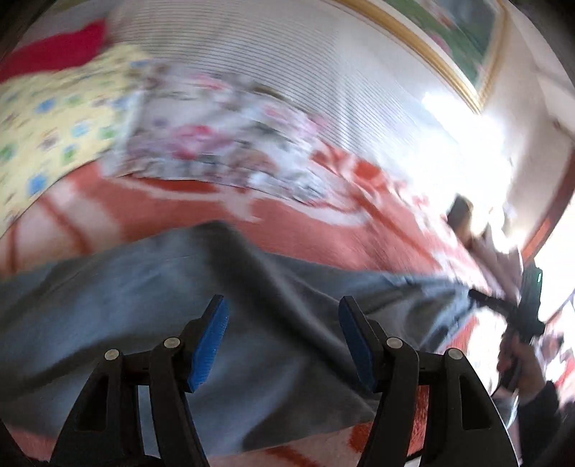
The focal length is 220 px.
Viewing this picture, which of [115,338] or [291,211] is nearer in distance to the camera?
[115,338]

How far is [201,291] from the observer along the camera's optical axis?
0.676ft

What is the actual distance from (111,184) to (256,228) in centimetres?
25.1

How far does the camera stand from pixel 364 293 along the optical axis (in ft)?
1.01

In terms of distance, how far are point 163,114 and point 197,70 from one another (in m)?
0.20

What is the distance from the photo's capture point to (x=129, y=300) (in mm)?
165

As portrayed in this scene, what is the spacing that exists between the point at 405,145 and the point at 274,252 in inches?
25.99

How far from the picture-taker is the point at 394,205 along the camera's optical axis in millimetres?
633

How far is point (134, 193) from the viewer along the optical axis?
0.28 m

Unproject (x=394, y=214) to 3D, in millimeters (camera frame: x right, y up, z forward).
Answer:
(317, 76, 576)

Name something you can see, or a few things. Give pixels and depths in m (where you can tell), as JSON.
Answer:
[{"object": "floral pillow", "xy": [223, 144], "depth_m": 0.361}, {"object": "red cloth", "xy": [54, 50]}, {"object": "grey pants", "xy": [144, 298], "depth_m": 0.175}, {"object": "yellow printed pillow", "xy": [54, 126]}]

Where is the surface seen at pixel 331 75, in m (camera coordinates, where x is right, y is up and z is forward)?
(0.125, 0.436, 0.455)

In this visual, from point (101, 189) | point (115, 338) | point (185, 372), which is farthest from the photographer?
point (101, 189)

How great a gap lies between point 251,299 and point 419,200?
2.796 ft

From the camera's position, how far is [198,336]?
77 millimetres

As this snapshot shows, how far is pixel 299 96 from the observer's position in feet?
1.59

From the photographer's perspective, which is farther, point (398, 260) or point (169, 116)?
point (398, 260)

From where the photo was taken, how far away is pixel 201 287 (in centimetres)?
21.0
